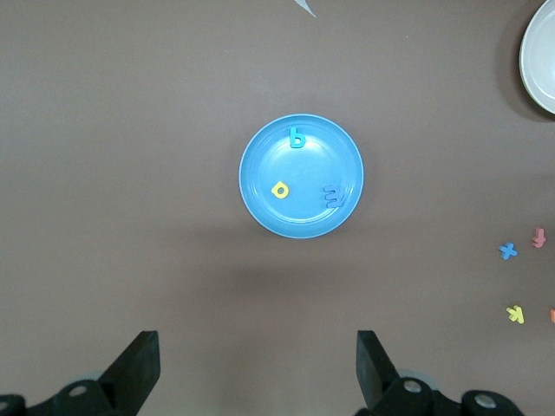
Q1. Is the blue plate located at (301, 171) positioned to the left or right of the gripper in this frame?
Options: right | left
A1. right

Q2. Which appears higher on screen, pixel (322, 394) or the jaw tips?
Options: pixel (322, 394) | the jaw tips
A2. the jaw tips

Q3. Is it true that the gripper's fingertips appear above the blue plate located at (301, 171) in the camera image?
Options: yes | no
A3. no

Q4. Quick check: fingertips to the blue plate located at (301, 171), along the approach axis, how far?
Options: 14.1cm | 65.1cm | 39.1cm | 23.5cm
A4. 39.1cm

